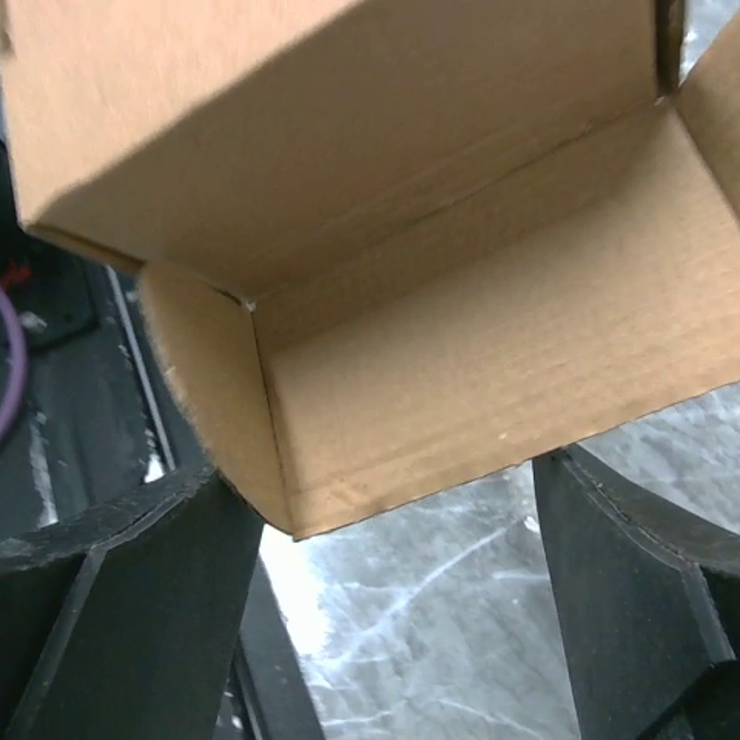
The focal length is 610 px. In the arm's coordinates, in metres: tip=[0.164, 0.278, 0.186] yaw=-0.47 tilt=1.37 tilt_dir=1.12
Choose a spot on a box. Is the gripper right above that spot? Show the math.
Box: at (438, 239)
Spot straight below the gripper: (399, 442)
Offset right in the image ≈ 0.014 m
Offset up in the image ≈ 0.030 m
Image right, in the arm's axes = (cos(yaw), sin(yaw)) = (cos(-0.47), sin(-0.47)) = (0.892, -0.453)
Image up, in the arm's axes = (-sin(yaw), cos(yaw)) = (0.453, 0.892)
Move = offset right · image right + offset up · image up = 0.014 · (0.892, -0.453) + 0.030 · (0.453, 0.892) = (0.026, 0.020) m
Goal = tip + move = (0.164, 0.278) + (0.026, 0.020) = (0.190, 0.298) m
Distance to move = √(0.026² + 0.020²) = 0.033 m
Lined up (within 0.02 m)? 0.033 ≥ 0.02, so no
